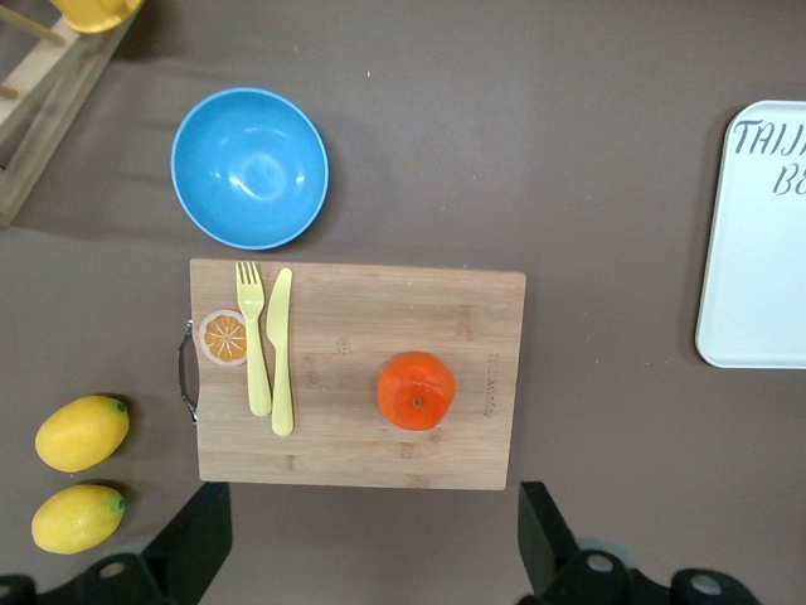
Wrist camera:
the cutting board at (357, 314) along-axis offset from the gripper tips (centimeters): 32
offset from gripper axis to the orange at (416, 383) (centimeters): right 2 and down 3
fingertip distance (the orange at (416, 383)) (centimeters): 28
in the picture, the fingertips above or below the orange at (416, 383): below
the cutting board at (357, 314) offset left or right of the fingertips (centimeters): left 4
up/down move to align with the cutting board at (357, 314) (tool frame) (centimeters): up 3
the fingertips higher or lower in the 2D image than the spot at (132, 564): higher
